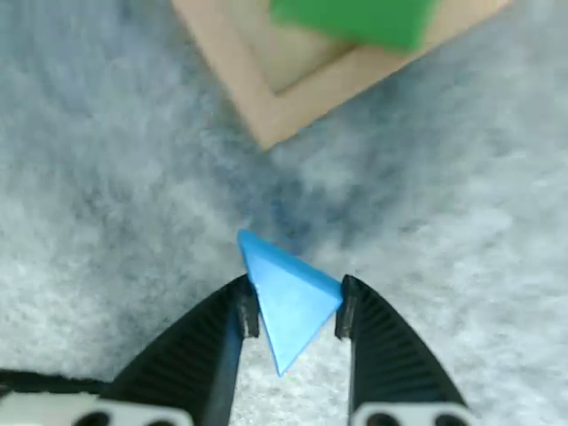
I want to know how far the spot at (239, 327) is from the camera.
11.1 centimetres
I want to know how far the spot at (377, 319) is from the camera.
10.6 centimetres
I want to know how far the spot at (131, 376) is from the camera.
8.2 centimetres
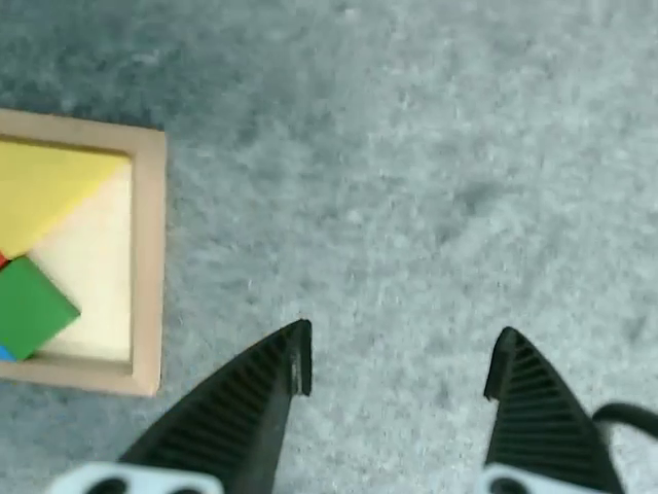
I want to know how far the spot at (374, 39) is from the camera.
18.1 centimetres
I want to know how far the spot at (494, 106) is from the camera.
18.7 centimetres
I want to know how far the spot at (278, 248) is from the camera.
20.4 centimetres
